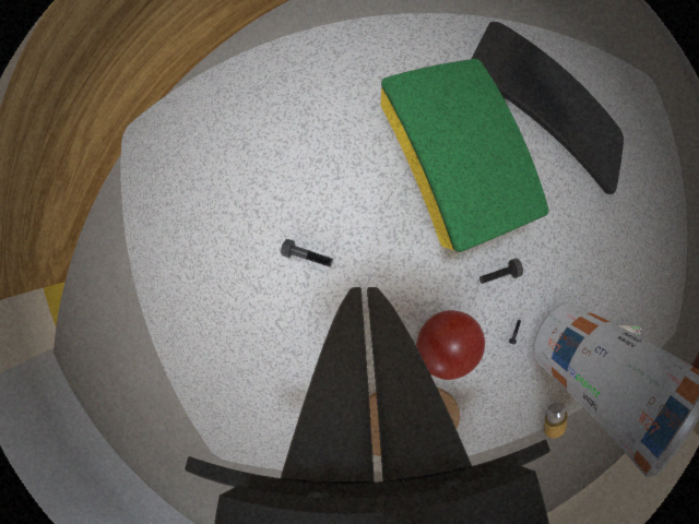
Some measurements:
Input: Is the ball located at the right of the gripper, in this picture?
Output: Yep
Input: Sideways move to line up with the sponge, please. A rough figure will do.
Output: Close to 46 mm right.
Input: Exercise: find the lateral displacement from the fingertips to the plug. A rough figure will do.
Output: Roughly 171 mm right.
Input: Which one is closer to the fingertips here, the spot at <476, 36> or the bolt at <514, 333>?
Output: The bolt at <514, 333> is the nearer one.
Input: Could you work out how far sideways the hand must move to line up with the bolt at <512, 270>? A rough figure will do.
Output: I'd say 91 mm right.
